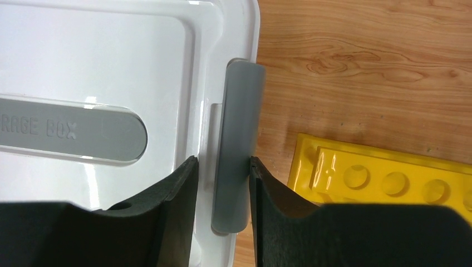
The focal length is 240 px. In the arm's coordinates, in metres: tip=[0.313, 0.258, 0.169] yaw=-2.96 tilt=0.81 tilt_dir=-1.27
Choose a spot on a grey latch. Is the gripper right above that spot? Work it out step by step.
Grey latch: pixel (245, 72)
Going straight down, the gripper lands at: (224, 163)
Offset right in the picture ≈ 0.013 m
Offset up in the picture ≈ 0.055 m
Picture right, in the arm's axes = (cos(yaw), sin(yaw)) = (cos(-2.96), sin(-2.96)) = (-0.984, -0.181)
Picture up, in the arm's axes = (-sin(yaw), cos(yaw)) = (0.181, -0.984)
Move = offset right × picture right + offset up × picture up = 0.013 × (-0.984, -0.181) + 0.055 × (0.181, -0.984) = (-0.003, -0.056) m
New position = tip + move = (0.313, 0.258) + (-0.003, -0.056) = (0.310, 0.202) m
Length of the move = √((-0.003)² + (-0.056)²) = 0.056 m
Lined up (within 0.02 m)? 0.056 ≥ 0.02, so no
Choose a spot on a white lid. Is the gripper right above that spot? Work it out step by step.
White lid: pixel (134, 55)
Going straight down, the gripper lands at: (224, 163)
Offset right in the picture ≈ -0.054 m
Offset up in the picture ≈ 0.067 m
Picture right, in the arm's axes = (cos(yaw), sin(yaw)) = (cos(-2.96), sin(-2.96)) = (-0.984, -0.181)
Picture up, in the arm's axes = (-sin(yaw), cos(yaw)) = (0.181, -0.984)
Move = offset right × picture right + offset up × picture up = -0.054 × (-0.984, -0.181) + 0.067 × (0.181, -0.984) = (0.065, -0.056) m
New position = tip + move = (0.313, 0.258) + (0.065, -0.056) = (0.378, 0.202) m
Length of the move = √(0.065² + (-0.056)²) = 0.086 m
Lined up (within 0.02 m)? 0.086 ≥ 0.02, so no
